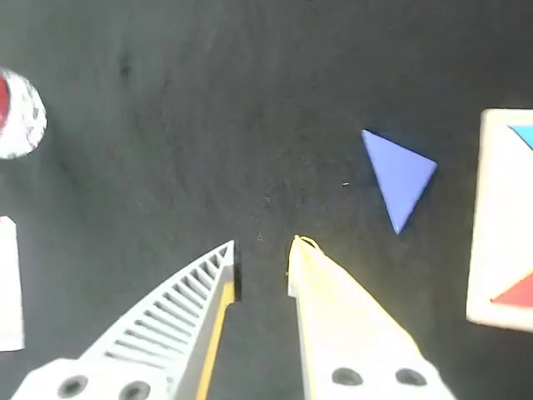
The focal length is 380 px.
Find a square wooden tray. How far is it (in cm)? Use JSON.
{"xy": [493, 217], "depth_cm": 22.1}
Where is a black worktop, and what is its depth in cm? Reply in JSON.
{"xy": [167, 125], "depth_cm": 27.0}
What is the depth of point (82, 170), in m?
0.283
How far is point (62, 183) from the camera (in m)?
0.286
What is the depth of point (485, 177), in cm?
22.3
